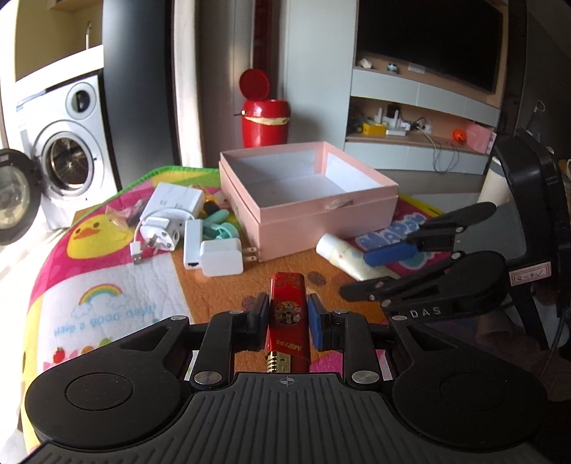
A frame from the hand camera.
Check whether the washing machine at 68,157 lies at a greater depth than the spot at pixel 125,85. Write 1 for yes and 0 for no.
1

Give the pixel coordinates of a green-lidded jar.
Green-lidded jar not visible.

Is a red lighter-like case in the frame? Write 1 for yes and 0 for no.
1

